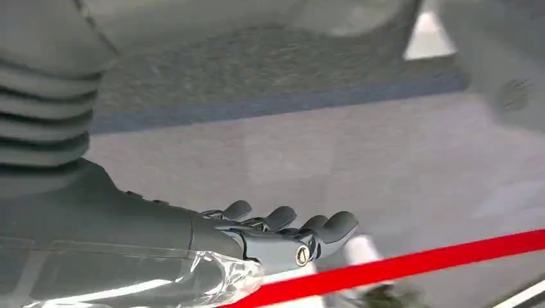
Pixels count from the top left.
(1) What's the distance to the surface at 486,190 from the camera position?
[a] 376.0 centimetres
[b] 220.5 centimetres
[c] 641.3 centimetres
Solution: b
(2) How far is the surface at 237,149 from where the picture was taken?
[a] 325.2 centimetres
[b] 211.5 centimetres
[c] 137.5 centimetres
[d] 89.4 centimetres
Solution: c
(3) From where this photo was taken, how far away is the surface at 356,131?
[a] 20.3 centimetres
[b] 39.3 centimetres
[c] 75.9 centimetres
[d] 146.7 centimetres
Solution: d
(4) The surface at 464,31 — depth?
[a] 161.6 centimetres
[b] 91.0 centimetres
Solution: b
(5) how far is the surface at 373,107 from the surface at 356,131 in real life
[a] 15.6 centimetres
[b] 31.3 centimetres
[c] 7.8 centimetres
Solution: a
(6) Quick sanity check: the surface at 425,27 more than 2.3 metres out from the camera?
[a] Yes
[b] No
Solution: b
